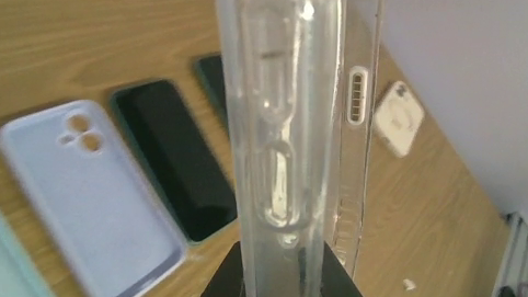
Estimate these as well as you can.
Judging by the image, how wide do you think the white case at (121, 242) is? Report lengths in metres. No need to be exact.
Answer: 0.08 m wide.
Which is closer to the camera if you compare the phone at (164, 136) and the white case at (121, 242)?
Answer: The white case sits closer.
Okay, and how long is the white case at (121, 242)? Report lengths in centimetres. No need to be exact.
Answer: About 15 cm.
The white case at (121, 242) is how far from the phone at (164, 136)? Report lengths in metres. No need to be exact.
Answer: Roughly 0.10 m.
